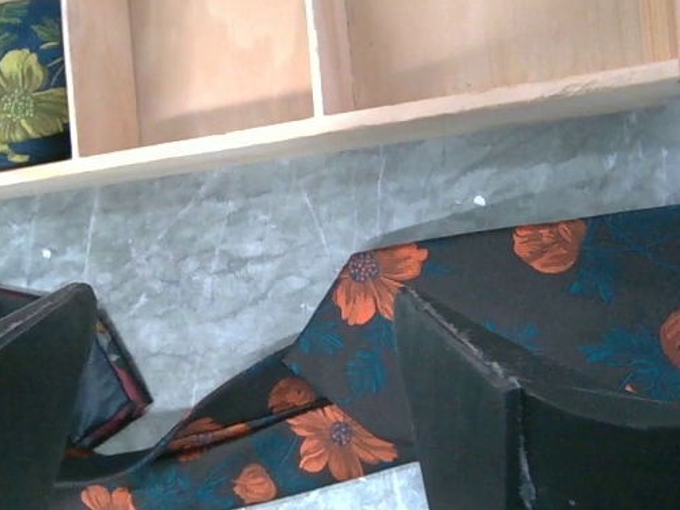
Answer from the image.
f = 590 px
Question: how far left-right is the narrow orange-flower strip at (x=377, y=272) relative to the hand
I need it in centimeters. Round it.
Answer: 5 centimeters right

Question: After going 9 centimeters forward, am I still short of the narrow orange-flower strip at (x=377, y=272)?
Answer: Nope

